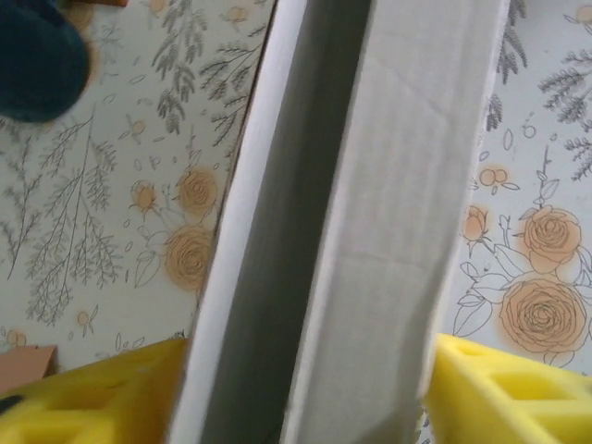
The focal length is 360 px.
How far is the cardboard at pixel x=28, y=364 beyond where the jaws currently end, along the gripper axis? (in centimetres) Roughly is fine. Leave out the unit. 10
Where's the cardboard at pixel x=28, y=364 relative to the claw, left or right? left
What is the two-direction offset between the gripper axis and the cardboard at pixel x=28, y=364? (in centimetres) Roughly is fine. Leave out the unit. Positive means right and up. [-18, -11]
